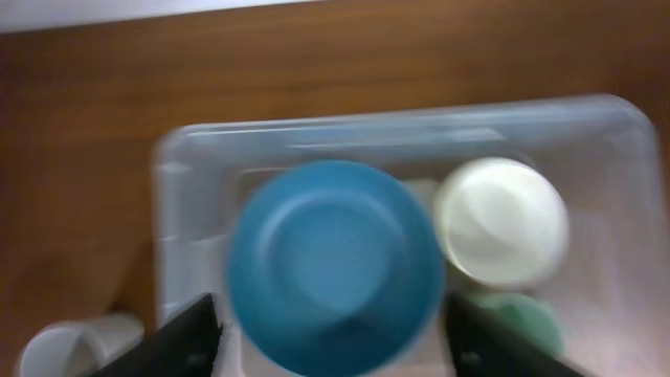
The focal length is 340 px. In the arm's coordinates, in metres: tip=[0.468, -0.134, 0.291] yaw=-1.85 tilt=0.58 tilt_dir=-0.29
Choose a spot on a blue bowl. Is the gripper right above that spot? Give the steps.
Blue bowl: pixel (336, 271)
Going straight down, the gripper lands at: (333, 251)
Error right in the image ~ 0.003 m
Error up in the image ~ -0.022 m
Image right, in the arm's axes = (cos(yaw), sin(yaw)) = (cos(-1.85), sin(-1.85)) = (-0.276, -0.961)
Image up, in the arm's axes = (-sin(yaw), cos(yaw)) = (0.961, -0.276)
Move = error right * image right + error up * image up = 0.003 * (-0.276, -0.961) + (-0.022) * (0.961, -0.276) = (-0.022, 0.003) m
Goal = tip + move = (0.468, -0.134) + (-0.022, 0.003) = (0.446, -0.131) m
Distance to move = sqrt((-0.022)**2 + 0.003**2) = 0.022 m
Lined up (within 0.02 m)? 0.022 >= 0.02, so no
